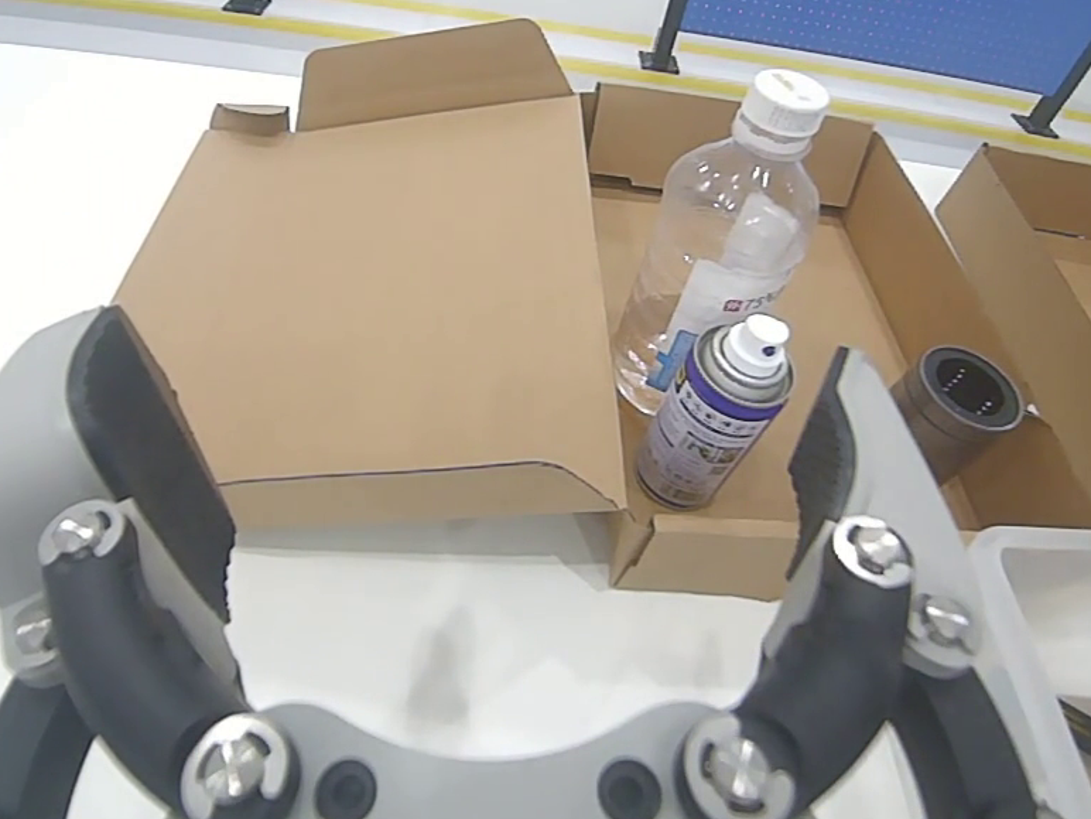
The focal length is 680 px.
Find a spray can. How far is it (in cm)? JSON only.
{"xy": [714, 419], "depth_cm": 27.7}
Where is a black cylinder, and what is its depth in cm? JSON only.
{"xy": [958, 396], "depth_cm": 32.4}
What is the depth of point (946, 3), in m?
2.166
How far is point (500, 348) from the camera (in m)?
0.321
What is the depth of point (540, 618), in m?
0.292
